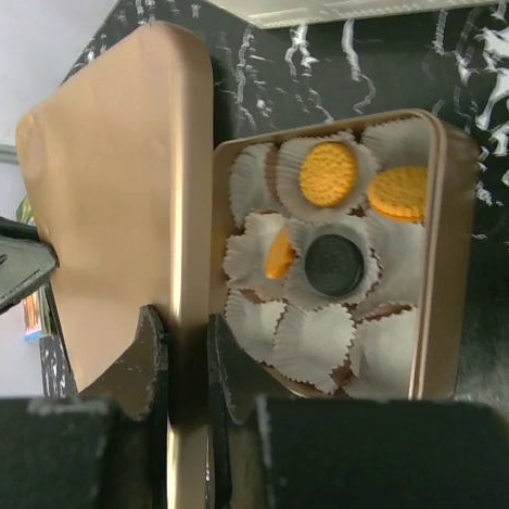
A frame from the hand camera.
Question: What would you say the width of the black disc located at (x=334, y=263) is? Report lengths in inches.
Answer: 1.8

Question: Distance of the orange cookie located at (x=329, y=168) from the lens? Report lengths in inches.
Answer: 12.5

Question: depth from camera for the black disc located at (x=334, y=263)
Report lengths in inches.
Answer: 12.4

